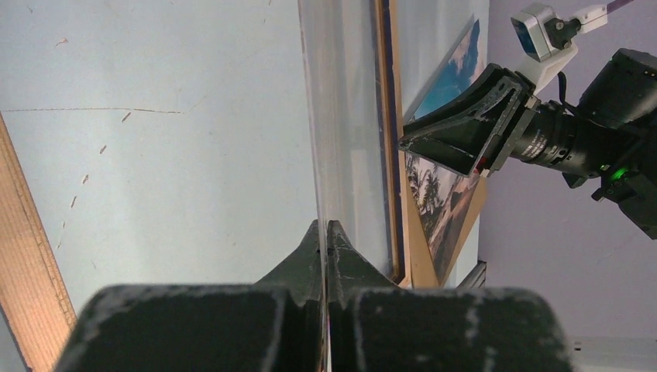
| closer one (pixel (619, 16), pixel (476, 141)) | pixel (476, 141) |
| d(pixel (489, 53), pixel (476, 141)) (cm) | 57.7 |
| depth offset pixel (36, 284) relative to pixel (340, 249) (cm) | 3.1 |
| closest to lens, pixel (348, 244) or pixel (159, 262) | pixel (348, 244) |
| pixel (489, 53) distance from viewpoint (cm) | 77.1 |
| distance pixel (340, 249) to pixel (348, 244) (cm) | 0.9 |
